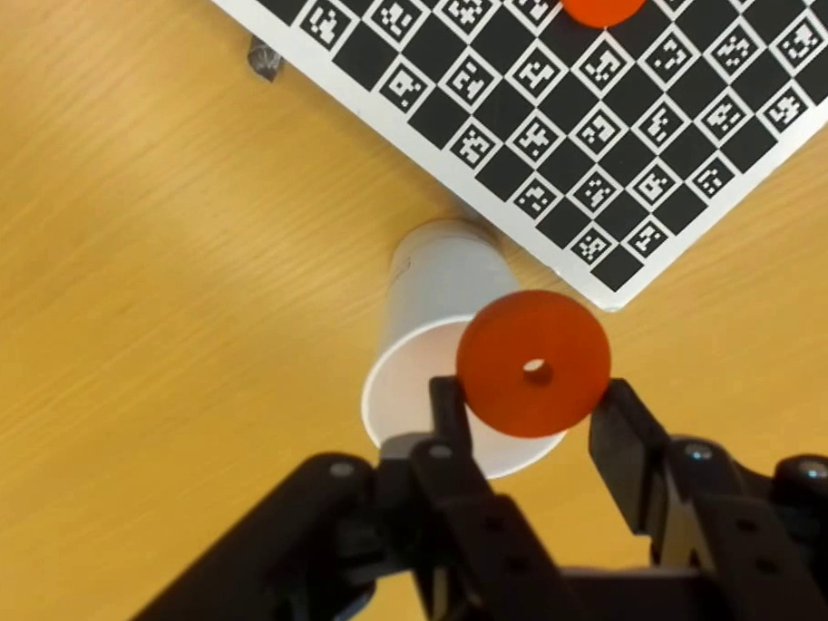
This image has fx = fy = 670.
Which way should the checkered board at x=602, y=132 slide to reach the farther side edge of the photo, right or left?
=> Left.
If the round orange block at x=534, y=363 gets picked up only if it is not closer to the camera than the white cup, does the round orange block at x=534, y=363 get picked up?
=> No.
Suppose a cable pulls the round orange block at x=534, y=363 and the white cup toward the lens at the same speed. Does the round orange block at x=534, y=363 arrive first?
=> Yes.
